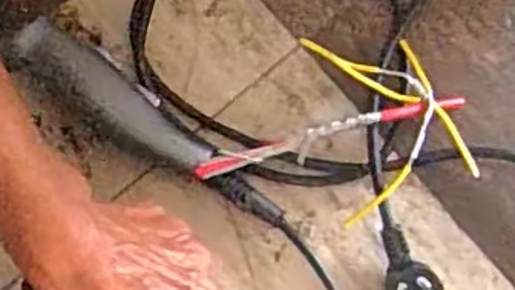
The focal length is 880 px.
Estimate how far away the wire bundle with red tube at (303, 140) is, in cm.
53.1
